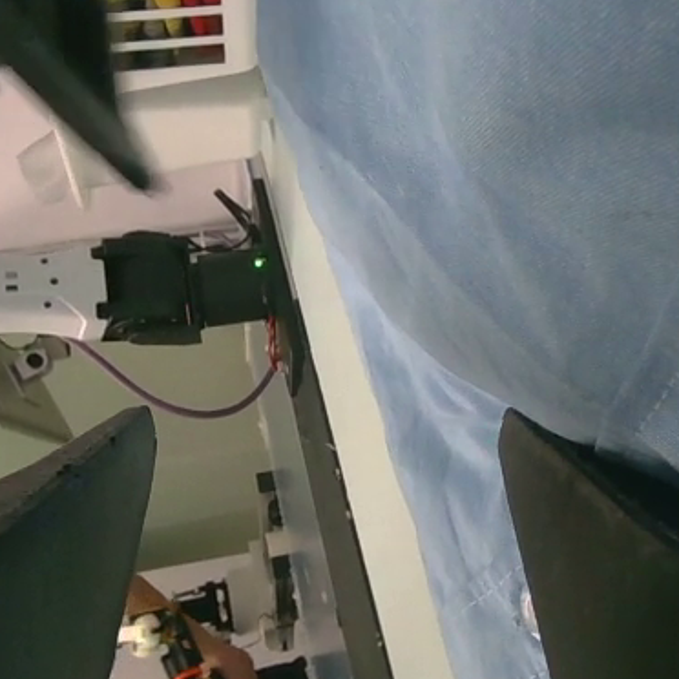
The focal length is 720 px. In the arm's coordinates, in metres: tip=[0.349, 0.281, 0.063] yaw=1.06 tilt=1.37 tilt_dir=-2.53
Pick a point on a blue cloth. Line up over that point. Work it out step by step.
Blue cloth: pixel (595, 126)
Where the gripper would land: (467, 378)
Offset right in the image ≈ 0.031 m
Offset up in the image ≈ 0.060 m
Image right, in the arm's axes = (cos(yaw), sin(yaw)) = (cos(1.06), sin(1.06)) = (0.489, 0.872)
Image up, in the arm's axes = (-sin(yaw), cos(yaw)) = (-0.872, 0.489)
Move = offset right * image right + offset up * image up = 0.031 * (0.489, 0.872) + 0.060 * (-0.872, 0.489) = (-0.037, 0.056) m
Goal = tip + move = (0.349, 0.281) + (-0.037, 0.056) = (0.312, 0.337) m
Distance to move = sqrt((-0.037)^2 + 0.056^2) = 0.067 m
Lined up before moving (within 0.02 m)? 0.067 >= 0.02, so no
